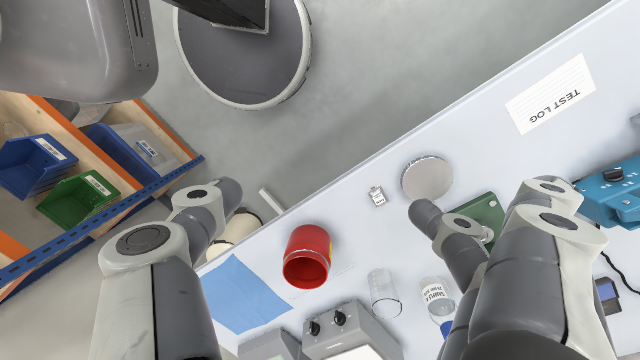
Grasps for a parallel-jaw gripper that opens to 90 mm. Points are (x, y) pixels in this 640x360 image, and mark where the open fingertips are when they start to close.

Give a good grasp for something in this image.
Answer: [[366, 294], [397, 286]]

